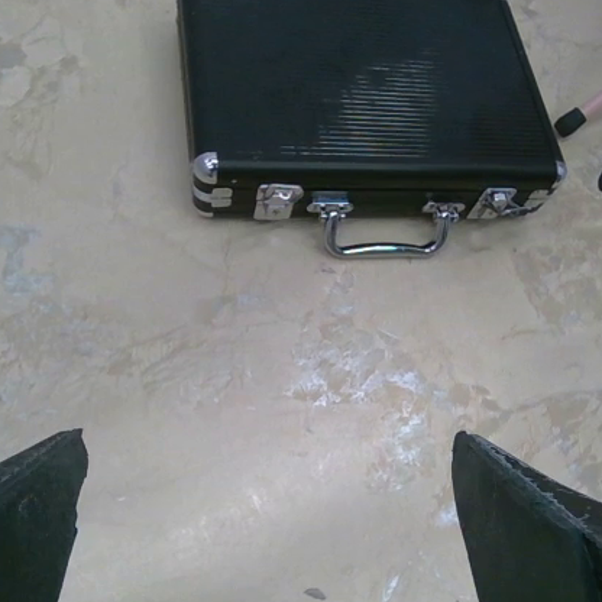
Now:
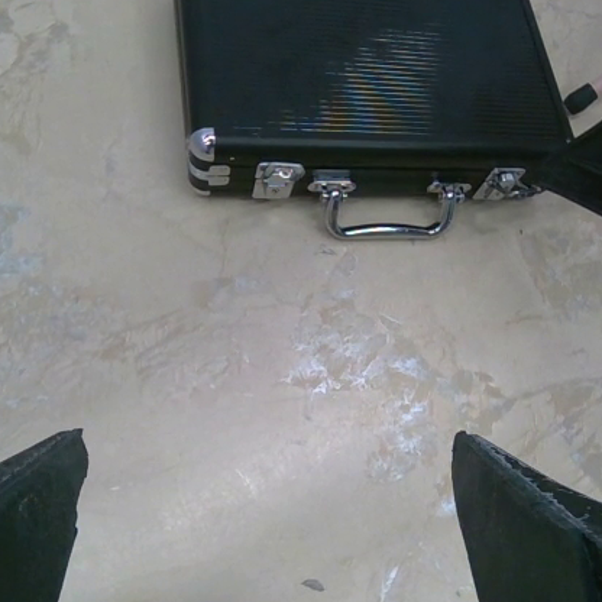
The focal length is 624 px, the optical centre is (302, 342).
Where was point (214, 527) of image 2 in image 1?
[218, 537]
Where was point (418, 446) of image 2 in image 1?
[417, 457]
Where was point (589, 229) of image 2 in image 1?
[581, 247]
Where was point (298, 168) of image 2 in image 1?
[297, 190]
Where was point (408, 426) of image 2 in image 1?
[407, 438]
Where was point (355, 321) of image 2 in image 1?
[354, 337]
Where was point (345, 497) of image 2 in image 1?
[345, 507]
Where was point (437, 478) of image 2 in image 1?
[436, 488]
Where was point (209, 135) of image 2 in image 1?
[212, 159]
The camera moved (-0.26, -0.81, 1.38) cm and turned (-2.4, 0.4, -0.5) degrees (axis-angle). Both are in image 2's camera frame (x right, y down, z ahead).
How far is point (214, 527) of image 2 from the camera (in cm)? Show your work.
In image 1: (218, 537)
Lens distortion: small
Corrected for the turn = (218, 537) rotated by (2.4, -0.4, 0.5) degrees = (213, 508)
Disparity in y = 508 - 527 = -19 px
Pixels from centre = 508 - 342 = 166 px
Depth = (focal length * move down - pixels from centre * move ahead) / disparity = (624 * (-0.81) - 166 * 1.38) / (-19) = (-505.44 - 229.08) / (-19) = -734.52 / (-19) = 38.7 cm
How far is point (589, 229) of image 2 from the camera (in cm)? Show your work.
In image 1: (581, 247)
Lens distortion: small
Corrected for the turn = (581, 247) rotated by (2.4, -0.4, 0.5) degrees = (579, 223)
Disparity in x = 579 - 589 = -10 px
Pixels from centre = 579 - 302 = 277 px
Depth = (focal length * move right - pixels from centre * move ahead) / disparity = (624 * (-0.26) - 277 * 1.38) / (-10) = (-162.24 - 382.26) / (-10) = -544.5 / (-10) = 54.5 cm
